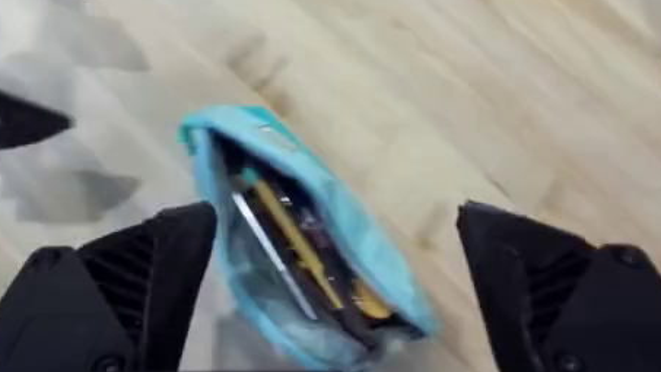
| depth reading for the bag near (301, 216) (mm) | 404 |
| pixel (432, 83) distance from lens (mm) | 487 |
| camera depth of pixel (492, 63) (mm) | 498 |
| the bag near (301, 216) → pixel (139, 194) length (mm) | 142 |
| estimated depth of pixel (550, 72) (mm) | 499 |
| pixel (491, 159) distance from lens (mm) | 472 |
